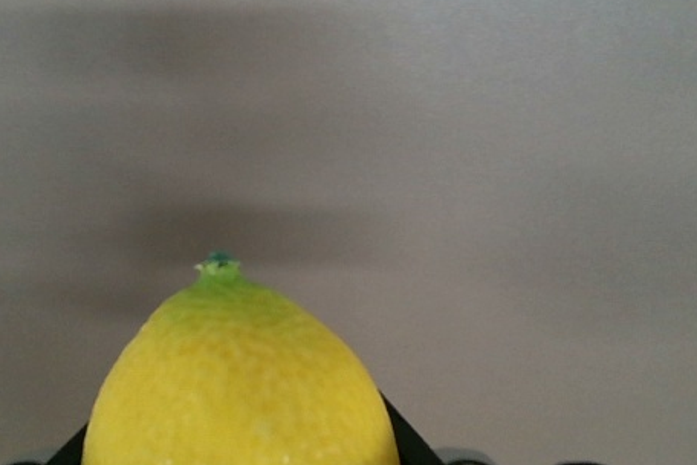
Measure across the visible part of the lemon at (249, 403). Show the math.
Actual size ~ 5.7 cm
Endpoints: (95, 403), (382, 403)
Apparent size = 382 - 95 = 287 px
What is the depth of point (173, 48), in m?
0.271
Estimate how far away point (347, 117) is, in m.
0.276
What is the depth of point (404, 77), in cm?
27.0
